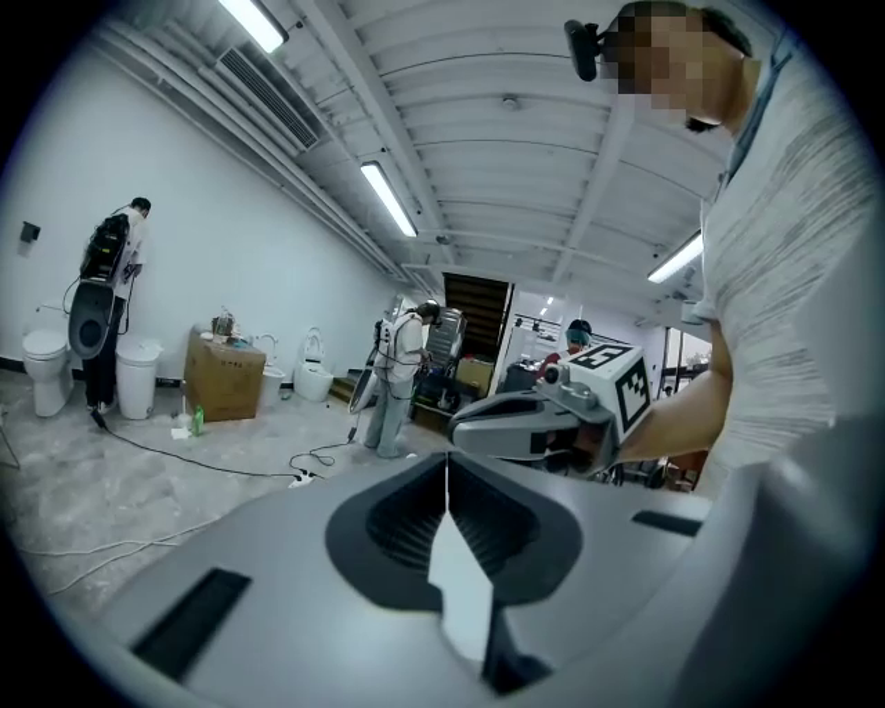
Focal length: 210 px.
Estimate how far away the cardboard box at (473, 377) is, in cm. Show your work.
Physical size ≈ 50.3 cm
Edge pixels: (457, 373), (489, 381)
Apparent size = √((489 - 457)² + (381 - 373)²) = 33 px
Distance from the camera = focal length × physical size / apparent size = 210 × 50.3 / 33 = 320.1 cm
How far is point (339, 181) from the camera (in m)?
2.027
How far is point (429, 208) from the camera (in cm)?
207.0
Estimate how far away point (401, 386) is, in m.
1.723
